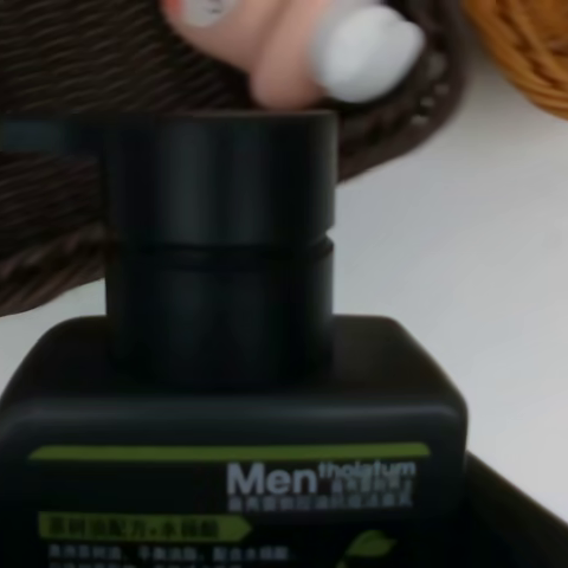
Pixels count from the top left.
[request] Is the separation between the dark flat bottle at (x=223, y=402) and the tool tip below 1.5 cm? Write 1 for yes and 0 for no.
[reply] 0
